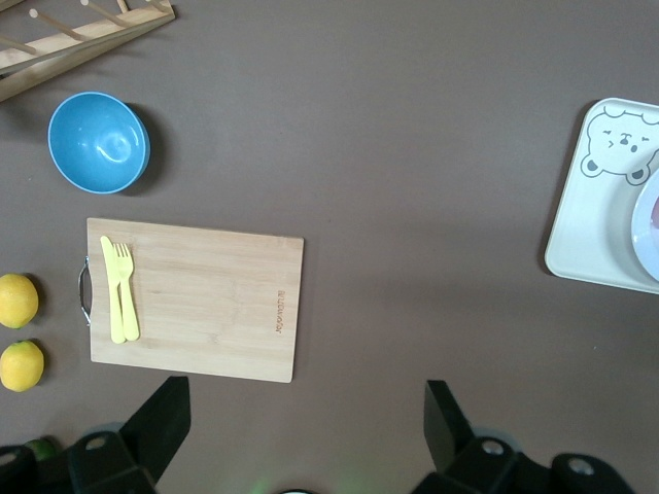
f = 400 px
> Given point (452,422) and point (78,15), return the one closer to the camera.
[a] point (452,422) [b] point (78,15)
[a] point (452,422)
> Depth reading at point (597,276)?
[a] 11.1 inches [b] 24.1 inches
[b] 24.1 inches
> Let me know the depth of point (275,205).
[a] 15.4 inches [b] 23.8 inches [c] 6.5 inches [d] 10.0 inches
[b] 23.8 inches
